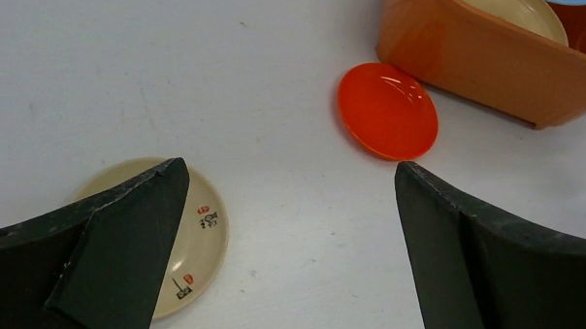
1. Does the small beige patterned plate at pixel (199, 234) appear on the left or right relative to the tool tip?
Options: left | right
left
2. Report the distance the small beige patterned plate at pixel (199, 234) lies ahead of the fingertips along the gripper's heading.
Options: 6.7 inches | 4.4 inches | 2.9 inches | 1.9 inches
2.9 inches
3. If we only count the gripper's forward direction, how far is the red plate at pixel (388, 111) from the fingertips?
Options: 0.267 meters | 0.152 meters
0.267 meters
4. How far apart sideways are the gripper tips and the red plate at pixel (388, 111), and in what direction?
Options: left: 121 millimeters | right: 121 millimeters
right: 121 millimeters
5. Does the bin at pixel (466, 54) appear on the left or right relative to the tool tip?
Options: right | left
right
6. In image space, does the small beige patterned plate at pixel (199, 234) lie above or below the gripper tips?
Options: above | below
below
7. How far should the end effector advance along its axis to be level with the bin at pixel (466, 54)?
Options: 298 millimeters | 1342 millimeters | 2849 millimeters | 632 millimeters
298 millimeters
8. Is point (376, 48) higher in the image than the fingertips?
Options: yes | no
yes
